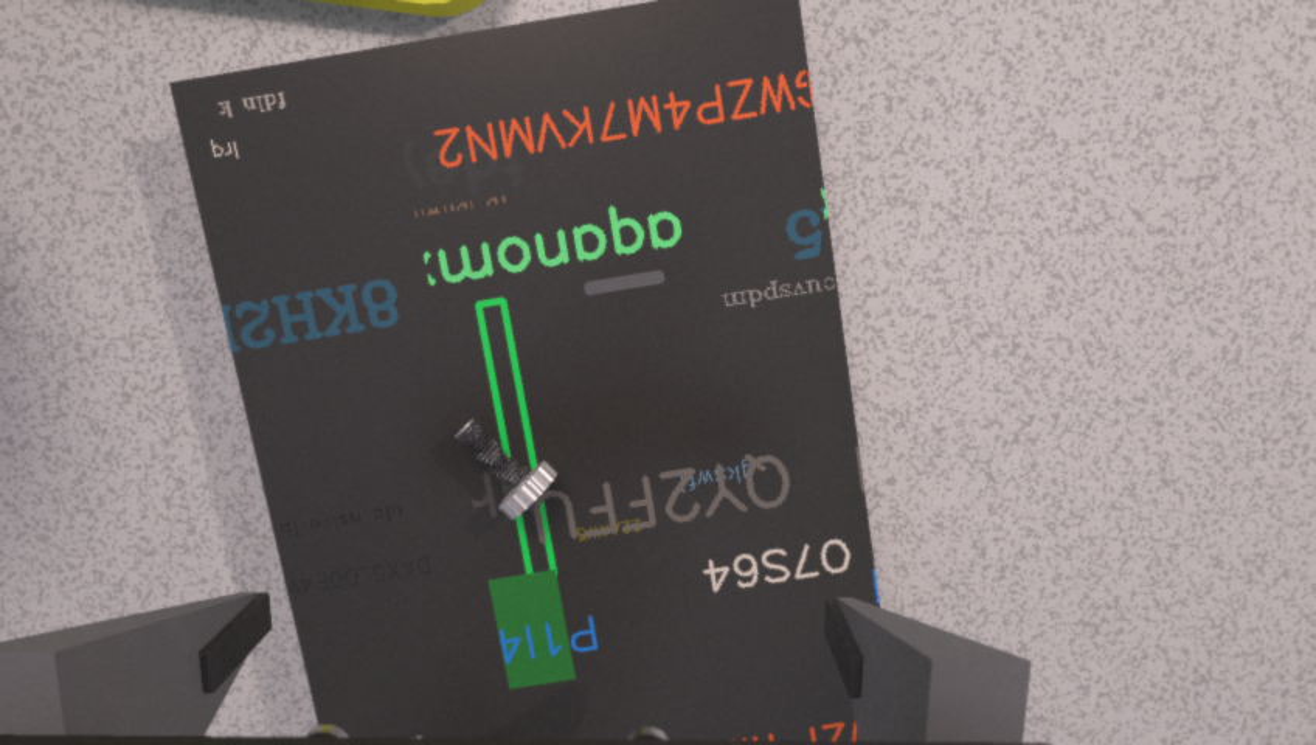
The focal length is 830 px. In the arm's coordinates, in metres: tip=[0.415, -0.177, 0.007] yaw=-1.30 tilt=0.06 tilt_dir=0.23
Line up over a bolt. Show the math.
Bolt: pixel (509, 472)
Going straight down, the gripper lands at: (577, 514)
Error right in the image ≈ -0.014 m
Error up in the image ≈ 0.012 m
Image right, in the arm's axes = (cos(yaw), sin(yaw)) = (cos(-1.30), sin(-1.30)) = (0.267, -0.964)
Image up, in the arm's axes = (-sin(yaw), cos(yaw)) = (0.964, 0.267)
Move = error right · image right + error up · image up = -0.014 · (0.267, -0.964) + 0.012 · (0.964, 0.267) = (0.008, 0.017) m
New position = tip + move = (0.415, -0.177) + (0.008, 0.017) = (0.423, -0.160) m
Distance to move = √(0.008² + 0.017²) = 0.019 m
Lined up before moving (within 0.02 m)? 0.019 < 0.02, so yes
